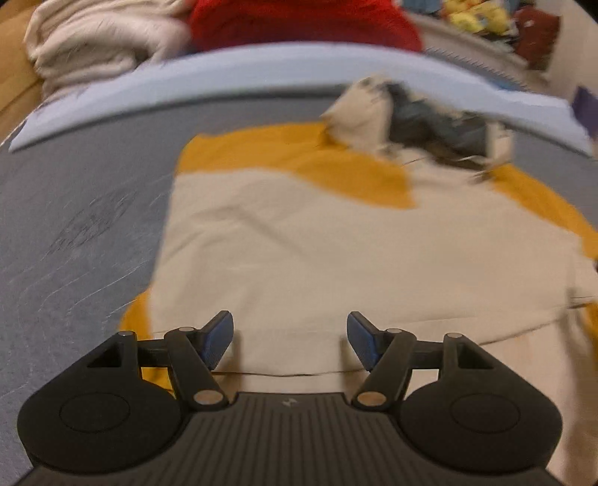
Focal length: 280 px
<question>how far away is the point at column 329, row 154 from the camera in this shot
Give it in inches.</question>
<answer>Roughly 11.6 in from the viewpoint.</answer>
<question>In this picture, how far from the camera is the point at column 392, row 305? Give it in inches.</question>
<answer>8.9 in, roughly.</answer>
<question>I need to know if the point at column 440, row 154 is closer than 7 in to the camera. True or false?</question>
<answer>False.</answer>
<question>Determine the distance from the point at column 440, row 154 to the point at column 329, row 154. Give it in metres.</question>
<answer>Approximately 0.174 m.</answer>
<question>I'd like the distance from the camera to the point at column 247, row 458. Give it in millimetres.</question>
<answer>41 mm or so.</answer>
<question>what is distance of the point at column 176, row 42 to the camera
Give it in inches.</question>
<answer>It's roughly 18.9 in from the lens.</answer>
